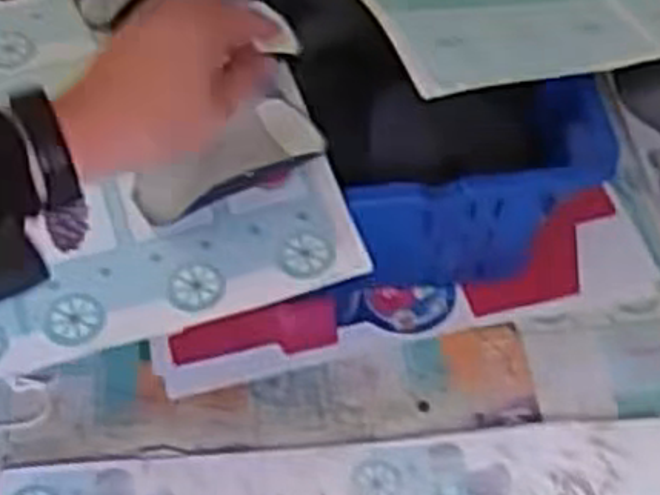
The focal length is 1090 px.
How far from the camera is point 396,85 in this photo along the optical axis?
863 mm

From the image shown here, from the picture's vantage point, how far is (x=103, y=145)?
1.976 ft

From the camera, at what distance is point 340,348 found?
95.0 cm

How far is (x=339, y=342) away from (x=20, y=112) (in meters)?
0.454

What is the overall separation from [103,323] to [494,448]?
1.104 feet

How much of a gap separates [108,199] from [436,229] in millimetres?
262

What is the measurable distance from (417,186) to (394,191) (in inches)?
0.72

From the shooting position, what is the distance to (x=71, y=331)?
747mm

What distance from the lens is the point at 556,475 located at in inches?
34.16

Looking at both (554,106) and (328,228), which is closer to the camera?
(328,228)

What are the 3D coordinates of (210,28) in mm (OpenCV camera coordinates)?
(-74, -136, 677)

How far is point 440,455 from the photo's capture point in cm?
88.2

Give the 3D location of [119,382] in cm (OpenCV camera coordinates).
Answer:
(-17.7, 11.3, 92.1)

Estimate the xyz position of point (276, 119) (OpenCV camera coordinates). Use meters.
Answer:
(-0.041, -0.098, 0.835)

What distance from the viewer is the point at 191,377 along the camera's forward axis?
918 mm

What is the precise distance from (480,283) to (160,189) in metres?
0.316

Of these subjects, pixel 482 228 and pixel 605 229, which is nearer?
pixel 482 228

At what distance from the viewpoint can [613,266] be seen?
1.006 metres

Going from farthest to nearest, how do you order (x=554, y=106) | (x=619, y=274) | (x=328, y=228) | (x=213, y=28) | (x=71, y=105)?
(x=619, y=274) > (x=554, y=106) > (x=328, y=228) > (x=213, y=28) > (x=71, y=105)

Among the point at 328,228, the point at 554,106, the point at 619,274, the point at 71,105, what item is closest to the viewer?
the point at 71,105

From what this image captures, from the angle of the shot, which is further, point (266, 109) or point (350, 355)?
point (350, 355)

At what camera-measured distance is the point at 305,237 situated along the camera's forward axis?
786 mm

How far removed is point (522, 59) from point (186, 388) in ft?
1.269
